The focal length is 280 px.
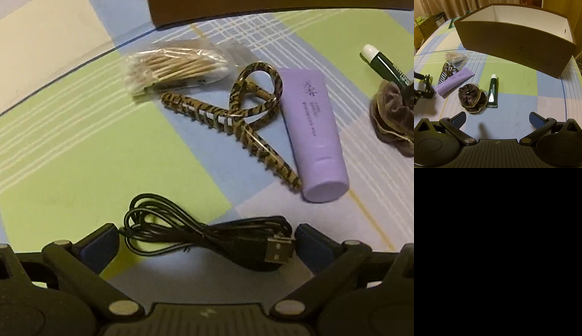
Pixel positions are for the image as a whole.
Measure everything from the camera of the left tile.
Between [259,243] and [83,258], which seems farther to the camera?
[259,243]

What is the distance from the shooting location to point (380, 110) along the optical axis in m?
0.169

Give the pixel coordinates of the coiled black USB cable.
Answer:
(210, 239)

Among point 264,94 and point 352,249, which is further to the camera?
point 264,94

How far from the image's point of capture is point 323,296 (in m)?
0.065

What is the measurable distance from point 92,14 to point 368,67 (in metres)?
0.276

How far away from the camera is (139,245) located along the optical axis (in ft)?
0.528

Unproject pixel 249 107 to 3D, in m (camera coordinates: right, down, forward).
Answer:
(0.030, -0.043, 0.196)

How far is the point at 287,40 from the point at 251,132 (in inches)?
4.71

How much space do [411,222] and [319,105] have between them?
0.364 ft

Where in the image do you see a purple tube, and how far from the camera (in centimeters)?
(316, 133), 16.0 centimeters

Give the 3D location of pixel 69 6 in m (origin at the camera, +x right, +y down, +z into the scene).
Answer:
(-0.154, -0.179, 0.250)

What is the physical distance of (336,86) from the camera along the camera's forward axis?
207 millimetres

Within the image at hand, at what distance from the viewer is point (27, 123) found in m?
0.195

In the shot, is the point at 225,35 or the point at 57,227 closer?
the point at 57,227

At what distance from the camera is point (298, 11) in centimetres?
24.3

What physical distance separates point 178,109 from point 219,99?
0.103 feet

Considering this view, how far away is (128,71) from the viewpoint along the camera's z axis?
0.621ft

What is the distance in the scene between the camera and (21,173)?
17.9cm
